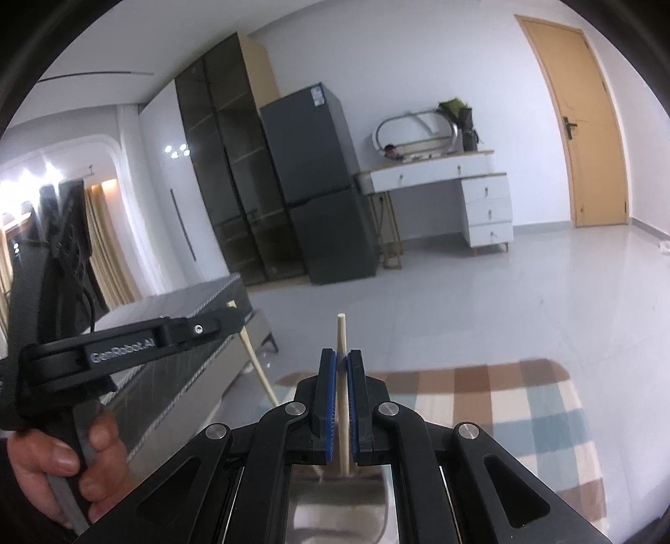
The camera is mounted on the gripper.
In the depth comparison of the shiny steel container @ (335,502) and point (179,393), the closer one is the shiny steel container @ (335,502).
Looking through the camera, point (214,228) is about 202 centimeters away.
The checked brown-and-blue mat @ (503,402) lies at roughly 31 centimeters from the camera.
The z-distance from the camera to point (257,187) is 176 centimeters.
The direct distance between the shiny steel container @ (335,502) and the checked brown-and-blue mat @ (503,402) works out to 29 centimeters.
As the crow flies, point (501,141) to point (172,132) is 288 centimeters.
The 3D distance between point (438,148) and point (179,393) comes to 216 centimeters.
